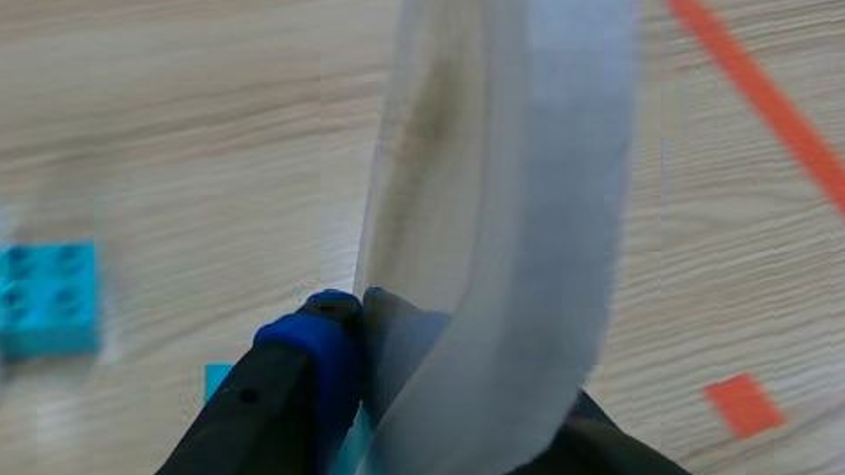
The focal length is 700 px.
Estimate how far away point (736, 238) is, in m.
0.277
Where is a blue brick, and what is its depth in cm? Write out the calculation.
Location: (43, 314)
Edge pixels: (38, 247), (45, 355)
Size in the image = sqrt((45 - 38)**2 + (355 - 247)**2) = 108 px
Actual size ~ 3.7 cm
Distance = focal length * actual size / size in the image = 700 * 3.7 / 108 = 24.0 cm
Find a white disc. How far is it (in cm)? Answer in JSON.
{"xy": [542, 186], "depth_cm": 5.2}
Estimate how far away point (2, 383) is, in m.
0.230
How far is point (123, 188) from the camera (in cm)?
27.5
